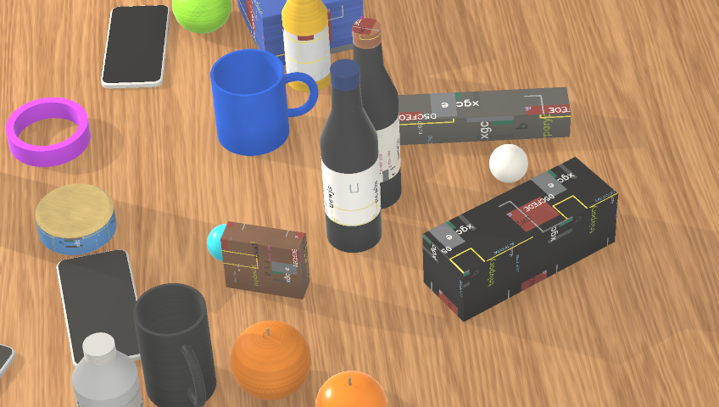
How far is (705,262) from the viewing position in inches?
81.32

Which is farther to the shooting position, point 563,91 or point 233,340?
point 563,91

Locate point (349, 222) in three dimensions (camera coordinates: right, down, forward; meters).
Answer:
(-0.010, 0.020, 2.066)

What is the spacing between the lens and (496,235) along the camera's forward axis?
2.00 metres

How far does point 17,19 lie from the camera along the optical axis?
2419 mm

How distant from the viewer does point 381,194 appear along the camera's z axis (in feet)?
6.99

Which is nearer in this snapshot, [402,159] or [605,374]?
[605,374]

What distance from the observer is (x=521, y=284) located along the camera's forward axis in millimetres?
2037

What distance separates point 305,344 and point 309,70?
0.45 m

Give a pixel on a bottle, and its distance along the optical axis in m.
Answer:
(105, 376), 1.824 m

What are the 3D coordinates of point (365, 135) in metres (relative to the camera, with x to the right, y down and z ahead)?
(0.007, -0.070, 2.001)

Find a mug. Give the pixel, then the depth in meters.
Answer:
[254,101], 2.163 meters

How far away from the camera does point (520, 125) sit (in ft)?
7.23

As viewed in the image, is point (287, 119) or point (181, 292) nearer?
point (181, 292)

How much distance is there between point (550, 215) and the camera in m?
2.02

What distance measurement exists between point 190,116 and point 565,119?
17.08 inches

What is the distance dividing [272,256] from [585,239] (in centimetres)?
33.1

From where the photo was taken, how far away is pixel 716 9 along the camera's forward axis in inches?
93.59

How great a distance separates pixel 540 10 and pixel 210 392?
2.338 feet
